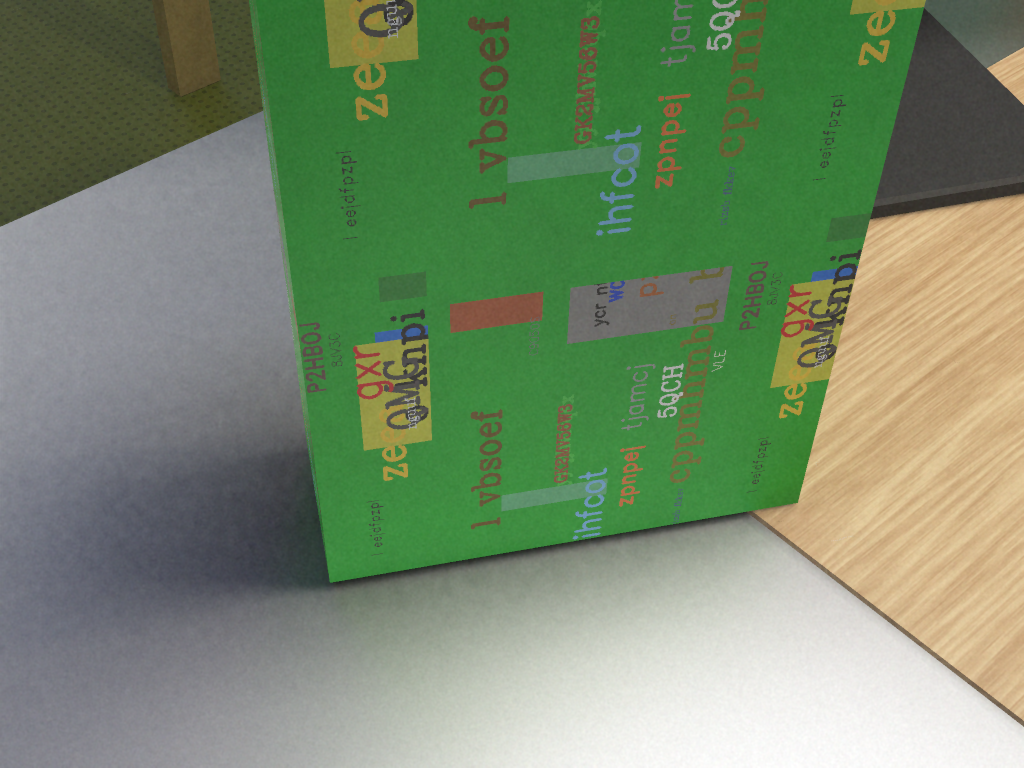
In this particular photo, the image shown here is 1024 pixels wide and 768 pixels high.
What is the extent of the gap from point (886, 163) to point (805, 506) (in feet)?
0.639

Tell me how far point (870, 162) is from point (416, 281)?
12.1 centimetres

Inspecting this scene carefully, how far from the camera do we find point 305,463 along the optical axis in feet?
1.477

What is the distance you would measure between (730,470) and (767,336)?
0.184 feet

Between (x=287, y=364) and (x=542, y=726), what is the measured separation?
0.175 meters

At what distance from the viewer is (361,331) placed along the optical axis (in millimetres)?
343

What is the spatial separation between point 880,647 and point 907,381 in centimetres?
11.9

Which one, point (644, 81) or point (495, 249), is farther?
point (495, 249)

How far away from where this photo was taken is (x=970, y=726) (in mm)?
381

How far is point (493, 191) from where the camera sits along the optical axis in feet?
1.055

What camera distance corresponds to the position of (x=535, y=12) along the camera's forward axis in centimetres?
29.1

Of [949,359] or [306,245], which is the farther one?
[949,359]

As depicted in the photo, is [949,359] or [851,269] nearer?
[851,269]

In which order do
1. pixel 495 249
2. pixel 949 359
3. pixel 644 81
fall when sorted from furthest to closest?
pixel 949 359, pixel 495 249, pixel 644 81

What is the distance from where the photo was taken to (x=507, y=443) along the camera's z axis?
38.5 cm

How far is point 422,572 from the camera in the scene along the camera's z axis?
0.418 m

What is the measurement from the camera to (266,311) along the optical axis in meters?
0.506

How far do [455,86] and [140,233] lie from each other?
278 mm

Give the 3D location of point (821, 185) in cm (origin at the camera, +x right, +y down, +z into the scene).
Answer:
(8.0, -5.2, 34.4)

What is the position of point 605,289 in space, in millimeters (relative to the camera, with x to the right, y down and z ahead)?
(25, -25, 352)

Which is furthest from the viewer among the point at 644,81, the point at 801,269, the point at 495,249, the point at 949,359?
the point at 949,359

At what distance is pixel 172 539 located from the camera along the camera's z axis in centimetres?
42.5

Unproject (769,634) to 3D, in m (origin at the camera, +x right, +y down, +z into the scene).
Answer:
(0.078, 0.076, 0.403)
